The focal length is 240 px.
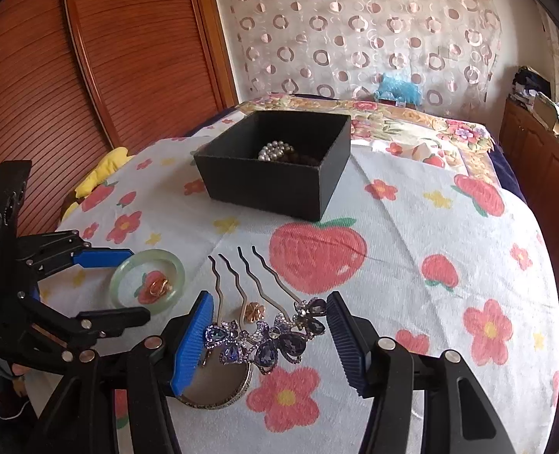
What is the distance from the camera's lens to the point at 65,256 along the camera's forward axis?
0.138 meters

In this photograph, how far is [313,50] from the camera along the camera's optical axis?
1538 mm

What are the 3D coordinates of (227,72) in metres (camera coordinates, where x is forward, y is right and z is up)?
(1.867, -0.470, 1.460)

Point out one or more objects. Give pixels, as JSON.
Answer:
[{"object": "brown wooden door", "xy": [72, 74]}]

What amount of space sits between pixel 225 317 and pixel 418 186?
9.01 inches

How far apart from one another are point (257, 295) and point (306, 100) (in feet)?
4.386

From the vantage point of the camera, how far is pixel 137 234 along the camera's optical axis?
0.758 ft

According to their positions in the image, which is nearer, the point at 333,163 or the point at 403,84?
the point at 333,163

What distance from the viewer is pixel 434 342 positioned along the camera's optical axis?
0.388 ft

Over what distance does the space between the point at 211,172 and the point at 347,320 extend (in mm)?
184

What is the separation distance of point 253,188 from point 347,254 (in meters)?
0.099

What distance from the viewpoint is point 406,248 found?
0.571ft

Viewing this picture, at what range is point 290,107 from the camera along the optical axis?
1196 millimetres

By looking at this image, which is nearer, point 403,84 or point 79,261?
point 79,261

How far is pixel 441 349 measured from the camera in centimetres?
11.3

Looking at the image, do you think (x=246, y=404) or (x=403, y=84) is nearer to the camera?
(x=246, y=404)

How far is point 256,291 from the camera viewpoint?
16.7 cm

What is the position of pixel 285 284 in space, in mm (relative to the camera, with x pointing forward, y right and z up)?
(168, 5, -42)
